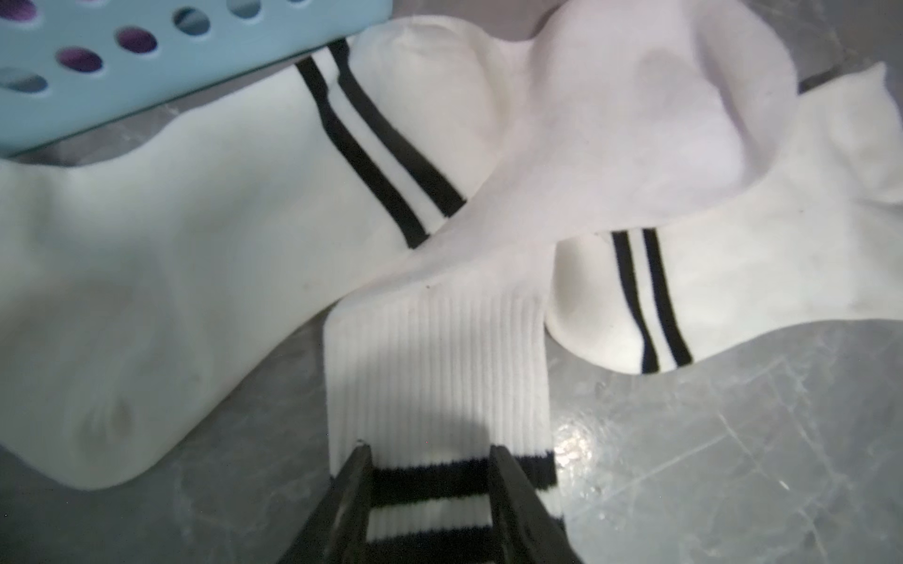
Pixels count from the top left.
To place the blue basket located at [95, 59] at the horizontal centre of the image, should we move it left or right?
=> Right.
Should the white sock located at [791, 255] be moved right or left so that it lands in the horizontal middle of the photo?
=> Left.
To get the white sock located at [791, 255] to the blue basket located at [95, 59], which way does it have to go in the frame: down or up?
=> Up.
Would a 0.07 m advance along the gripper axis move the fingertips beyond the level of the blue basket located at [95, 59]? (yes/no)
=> Yes.
